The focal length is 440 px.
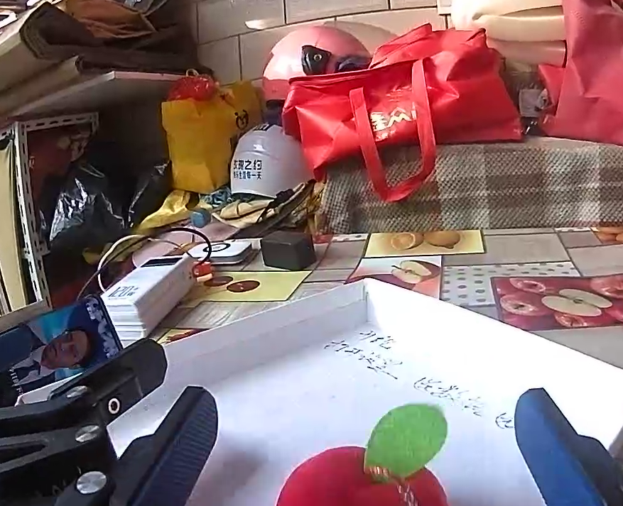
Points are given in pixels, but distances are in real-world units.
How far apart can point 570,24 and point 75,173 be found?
1114 mm

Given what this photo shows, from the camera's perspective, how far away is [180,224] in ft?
3.205

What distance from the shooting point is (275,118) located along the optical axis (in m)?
0.902

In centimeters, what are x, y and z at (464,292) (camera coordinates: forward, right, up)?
(41.4, 15.1, -3.9)

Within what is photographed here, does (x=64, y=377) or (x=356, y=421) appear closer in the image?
(x=356, y=421)

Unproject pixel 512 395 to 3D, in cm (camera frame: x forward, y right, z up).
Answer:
(24.5, 12.5, -9.0)

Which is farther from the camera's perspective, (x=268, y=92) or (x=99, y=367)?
(x=268, y=92)

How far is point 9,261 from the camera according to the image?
0.938m

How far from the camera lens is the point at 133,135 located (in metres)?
1.170

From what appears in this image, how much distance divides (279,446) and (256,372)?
0.289ft

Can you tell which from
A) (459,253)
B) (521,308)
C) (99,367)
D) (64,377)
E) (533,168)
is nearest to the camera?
(99,367)

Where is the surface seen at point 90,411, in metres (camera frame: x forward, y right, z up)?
(0.110, -0.066, -0.045)

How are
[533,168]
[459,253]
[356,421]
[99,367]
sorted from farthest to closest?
1. [533,168]
2. [459,253]
3. [356,421]
4. [99,367]

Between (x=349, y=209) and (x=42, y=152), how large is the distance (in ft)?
2.702

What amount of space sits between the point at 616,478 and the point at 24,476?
13.6cm

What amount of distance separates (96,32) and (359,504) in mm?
1021

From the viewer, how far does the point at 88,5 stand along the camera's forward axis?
75.8 cm

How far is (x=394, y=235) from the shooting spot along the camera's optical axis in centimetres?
60.7

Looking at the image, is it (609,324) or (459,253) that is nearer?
(609,324)

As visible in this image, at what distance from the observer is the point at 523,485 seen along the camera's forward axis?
17.7 cm

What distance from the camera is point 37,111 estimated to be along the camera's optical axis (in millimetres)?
861

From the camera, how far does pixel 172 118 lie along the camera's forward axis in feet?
2.909

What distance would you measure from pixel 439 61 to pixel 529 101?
24.4cm
